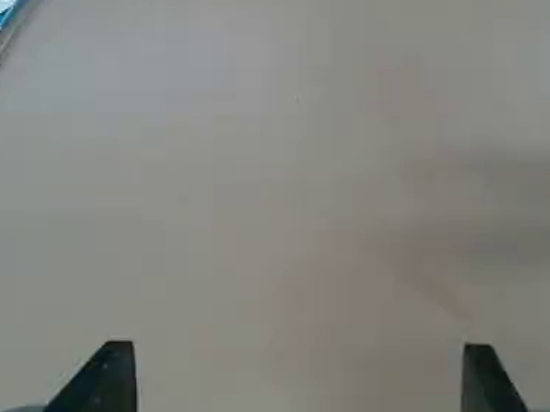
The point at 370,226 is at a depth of 25 in.
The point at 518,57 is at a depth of 23 in.
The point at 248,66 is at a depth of 24 in.
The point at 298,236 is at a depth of 25 in.
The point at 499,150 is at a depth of 24 in.
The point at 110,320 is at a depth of 27 in.
